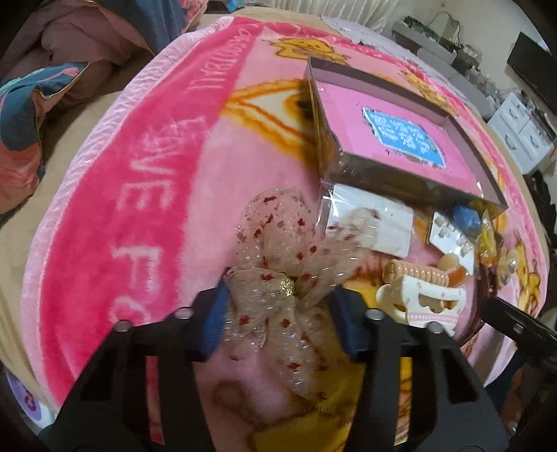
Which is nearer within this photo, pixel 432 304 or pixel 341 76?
pixel 432 304

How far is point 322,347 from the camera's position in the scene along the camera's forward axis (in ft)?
0.299

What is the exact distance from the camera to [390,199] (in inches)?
5.78

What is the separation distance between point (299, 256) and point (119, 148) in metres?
0.198

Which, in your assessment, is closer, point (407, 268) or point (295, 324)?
point (295, 324)

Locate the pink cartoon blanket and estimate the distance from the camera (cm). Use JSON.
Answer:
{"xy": [146, 181], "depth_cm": 14.6}

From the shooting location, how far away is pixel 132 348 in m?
0.055

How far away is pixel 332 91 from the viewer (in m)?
0.260

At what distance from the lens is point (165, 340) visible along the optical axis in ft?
0.197

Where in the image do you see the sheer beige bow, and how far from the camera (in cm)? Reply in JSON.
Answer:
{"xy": [282, 278], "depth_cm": 10.0}

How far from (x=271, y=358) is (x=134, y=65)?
537 millimetres

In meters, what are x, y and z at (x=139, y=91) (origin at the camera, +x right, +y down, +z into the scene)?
(-0.186, -0.174, 0.204)

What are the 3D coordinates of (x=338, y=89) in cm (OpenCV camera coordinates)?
(9.1, -19.8, 26.8)

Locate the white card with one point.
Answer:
(369, 223)

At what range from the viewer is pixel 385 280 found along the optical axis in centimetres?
12.7

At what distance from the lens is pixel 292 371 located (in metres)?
0.086

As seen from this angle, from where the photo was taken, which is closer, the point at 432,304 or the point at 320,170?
the point at 432,304

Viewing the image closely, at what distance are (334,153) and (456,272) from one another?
0.135 meters

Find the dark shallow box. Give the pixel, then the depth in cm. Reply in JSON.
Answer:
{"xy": [411, 181], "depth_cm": 14.4}

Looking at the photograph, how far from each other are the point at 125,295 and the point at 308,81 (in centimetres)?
28.8

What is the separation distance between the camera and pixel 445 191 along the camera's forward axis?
0.150 metres
